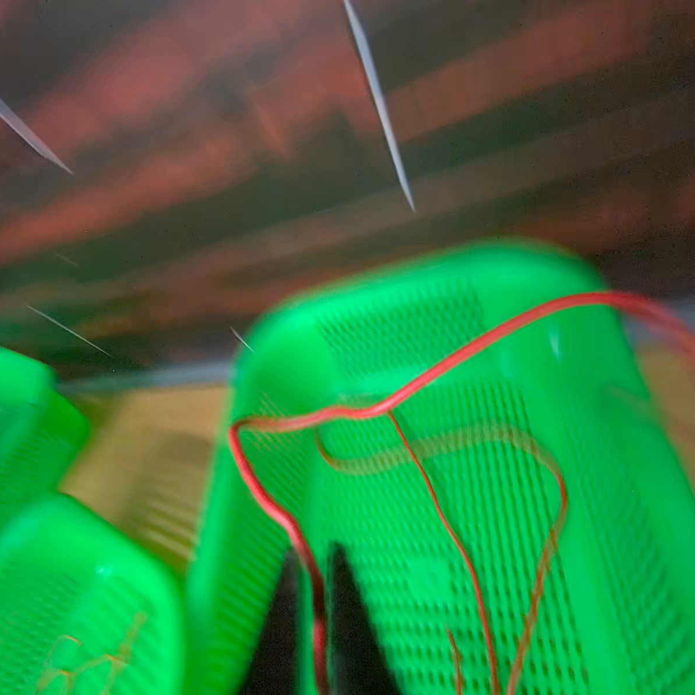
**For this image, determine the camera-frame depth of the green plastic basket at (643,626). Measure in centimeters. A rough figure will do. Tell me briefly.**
Roughly 18 centimetres from the viewpoint.

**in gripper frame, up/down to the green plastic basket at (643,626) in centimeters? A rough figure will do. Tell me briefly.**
11 centimetres down in the wrist view.

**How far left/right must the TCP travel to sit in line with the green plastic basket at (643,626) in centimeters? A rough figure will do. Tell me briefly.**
For the green plastic basket at (643,626): 16 centimetres right.

